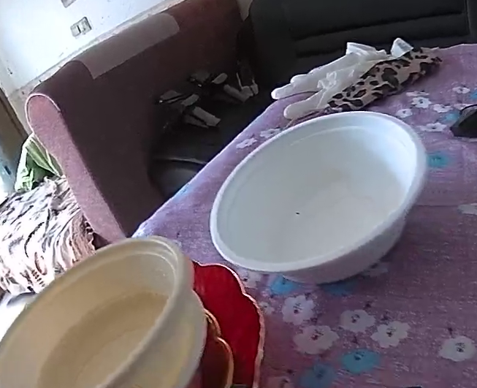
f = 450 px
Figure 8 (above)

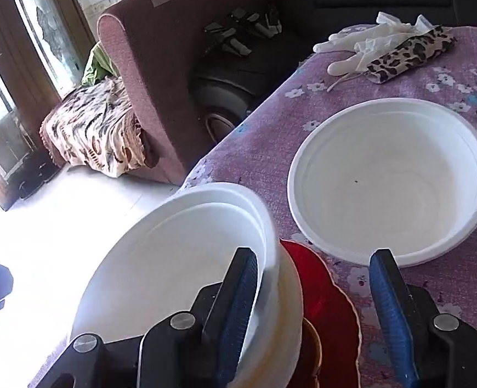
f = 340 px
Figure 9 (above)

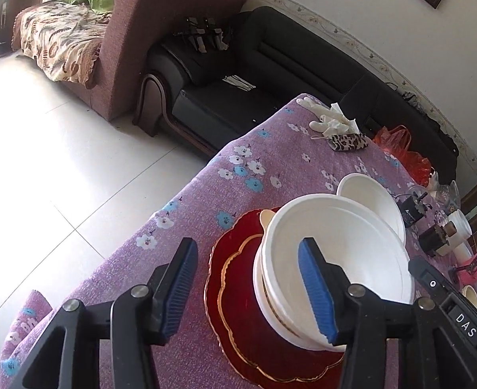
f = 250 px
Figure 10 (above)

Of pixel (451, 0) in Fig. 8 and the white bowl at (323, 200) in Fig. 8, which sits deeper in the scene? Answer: pixel (451, 0) in Fig. 8
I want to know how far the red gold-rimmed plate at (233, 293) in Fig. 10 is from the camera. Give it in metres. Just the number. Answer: 0.21
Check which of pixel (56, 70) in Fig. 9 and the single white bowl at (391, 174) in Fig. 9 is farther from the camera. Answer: pixel (56, 70) in Fig. 9
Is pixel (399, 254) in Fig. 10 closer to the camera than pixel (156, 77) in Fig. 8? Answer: Yes
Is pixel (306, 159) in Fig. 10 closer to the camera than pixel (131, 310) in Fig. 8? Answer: No
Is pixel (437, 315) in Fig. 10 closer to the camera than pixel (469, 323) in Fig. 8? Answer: Yes
